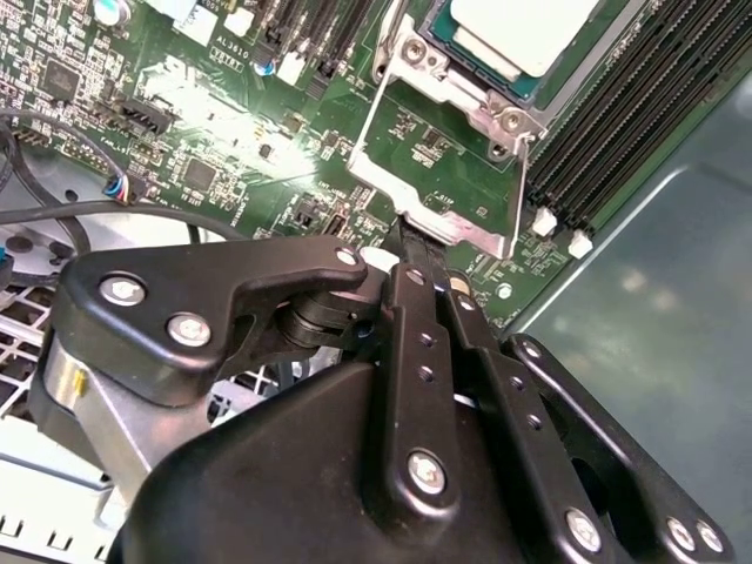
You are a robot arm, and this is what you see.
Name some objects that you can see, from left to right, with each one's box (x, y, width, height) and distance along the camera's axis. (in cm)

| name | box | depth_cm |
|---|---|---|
| black cable | [0, 201, 248, 40] | 19.6 |
| green motherboard | [0, 0, 748, 328] | 18.0 |
| black cable | [0, 120, 92, 135] | 19.1 |
| black cable | [0, 107, 126, 70] | 17.7 |
| black cable | [11, 271, 48, 17] | 20.3 |
| square black chip | [41, 60, 39, 42] | 17.4 |
| square black chip | [183, 157, 33, 35] | 19.4 |
| black cable | [187, 223, 15, 21] | 21.3 |
| black expansion slot | [251, 0, 57, 67] | 15.5 |
| black expansion slot | [307, 0, 68, 100] | 16.3 |
| black expansion slot | [528, 0, 224, 233] | 17.0 |
| black RAM slot | [530, 0, 167, 189] | 18.0 |
| black RAM slot | [555, 5, 164, 205] | 18.2 |
| black RAM slot | [566, 27, 186, 201] | 17.6 |

